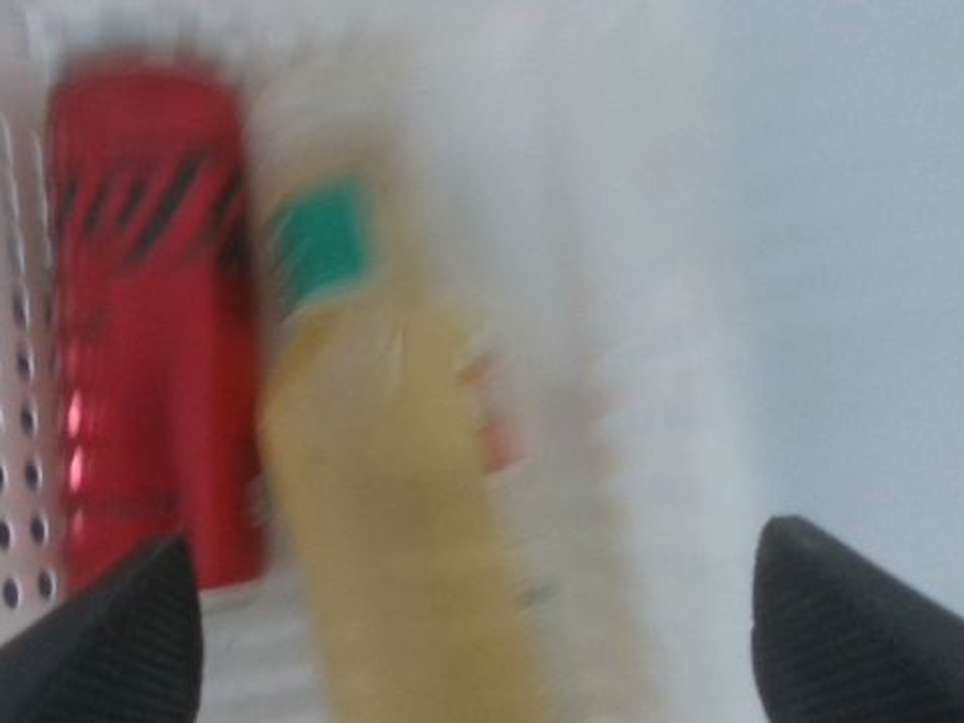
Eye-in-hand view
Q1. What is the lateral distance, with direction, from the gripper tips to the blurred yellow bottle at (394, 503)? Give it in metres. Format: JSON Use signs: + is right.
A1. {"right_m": -0.017}

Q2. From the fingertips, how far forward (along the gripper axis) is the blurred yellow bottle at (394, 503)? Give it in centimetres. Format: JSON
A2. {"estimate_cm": 9.6}

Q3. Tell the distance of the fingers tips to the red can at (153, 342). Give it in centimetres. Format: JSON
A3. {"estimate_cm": 16.3}

